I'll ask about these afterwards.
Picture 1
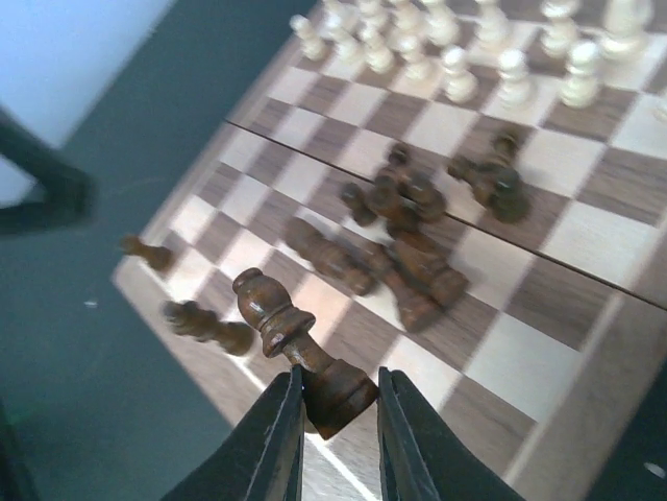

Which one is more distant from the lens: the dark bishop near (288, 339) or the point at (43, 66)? the point at (43, 66)
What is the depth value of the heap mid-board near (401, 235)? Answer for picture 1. about 7.4 in
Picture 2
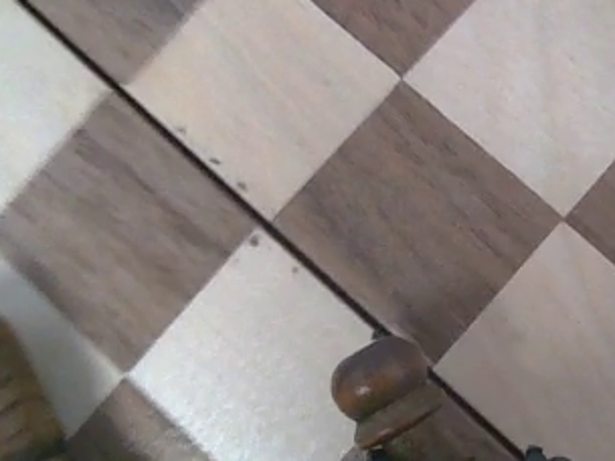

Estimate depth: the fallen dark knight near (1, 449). about 4.1 in
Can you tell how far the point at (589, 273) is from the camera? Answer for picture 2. about 4.1 in
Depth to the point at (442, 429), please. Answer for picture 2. about 3.5 in
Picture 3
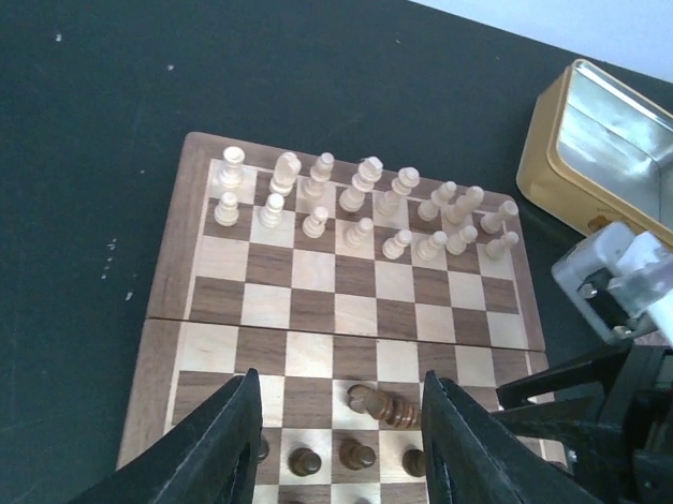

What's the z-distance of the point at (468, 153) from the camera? about 16.8 in
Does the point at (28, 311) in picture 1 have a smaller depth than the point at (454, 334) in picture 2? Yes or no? no
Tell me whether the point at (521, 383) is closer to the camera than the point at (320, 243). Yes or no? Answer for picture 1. yes
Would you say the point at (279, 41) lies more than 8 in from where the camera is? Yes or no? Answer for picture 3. yes
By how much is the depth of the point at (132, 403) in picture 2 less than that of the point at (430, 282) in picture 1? 2.1 in
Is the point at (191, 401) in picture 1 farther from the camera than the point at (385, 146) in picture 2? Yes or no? yes
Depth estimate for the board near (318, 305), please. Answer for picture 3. about 11.2 in
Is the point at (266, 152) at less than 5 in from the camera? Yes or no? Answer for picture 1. no
